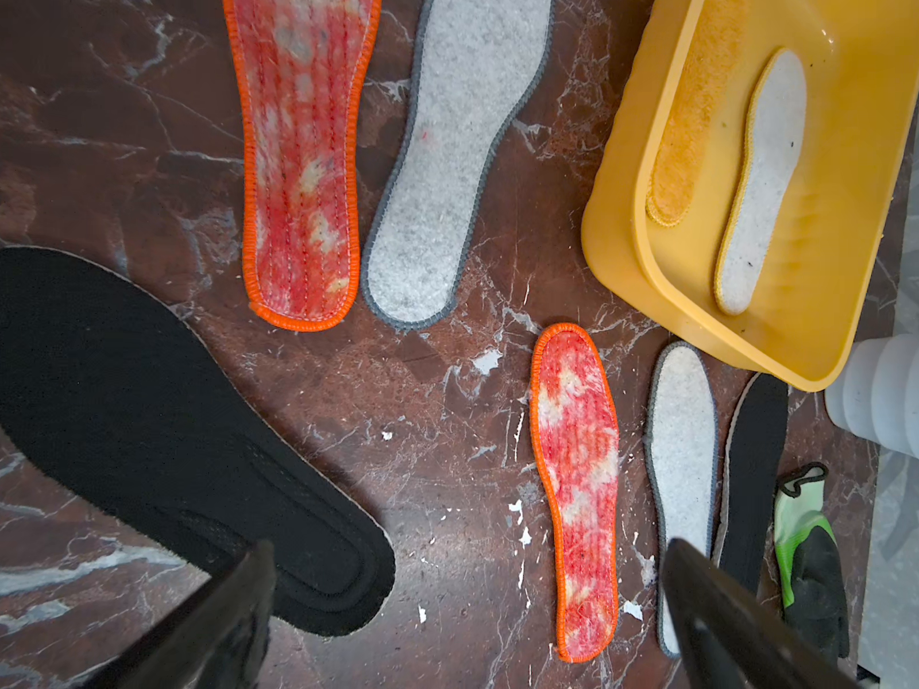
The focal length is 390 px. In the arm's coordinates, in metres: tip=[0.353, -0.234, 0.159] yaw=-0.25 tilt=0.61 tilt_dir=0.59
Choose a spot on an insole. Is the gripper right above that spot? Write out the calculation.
Insole: pixel (114, 400)
Going straight down, the gripper lands at: (365, 427)
Offset right in the image ~ -0.112 m
Offset up in the image ~ 0.024 m
Image right, in the arm's axes = (cos(yaw), sin(yaw)) = (cos(-0.25), sin(-0.25)) = (0.969, -0.247)
Image up, in the arm's axes = (-sin(yaw), cos(yaw)) = (0.247, 0.969)
Move = offset right * image right + offset up * image up = -0.112 * (0.969, -0.247) + 0.024 * (0.247, 0.969) = (-0.103, 0.051) m
Goal = tip + move = (0.353, -0.234) + (-0.103, 0.051) = (0.250, -0.183) m
Length of the move = sqrt((-0.103)**2 + 0.051**2) = 0.115 m
Lined up (within 0.02 m)? 0.115 >= 0.02, so no
